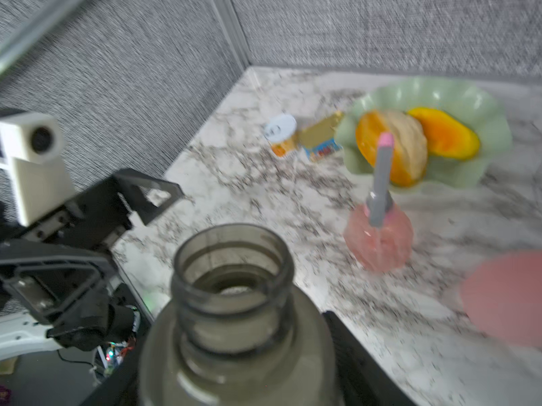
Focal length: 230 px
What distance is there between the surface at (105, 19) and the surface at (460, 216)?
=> Estimated: 79.8cm.
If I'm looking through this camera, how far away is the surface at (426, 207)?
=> I'd estimate 38.6cm.
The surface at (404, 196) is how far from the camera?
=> Looks like 40.4cm.
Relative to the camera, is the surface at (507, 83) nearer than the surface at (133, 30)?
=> Yep.
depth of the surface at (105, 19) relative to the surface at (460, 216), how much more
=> The surface at (105, 19) is farther by 12.3cm.
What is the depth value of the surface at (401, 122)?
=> Maybe 37.3cm.
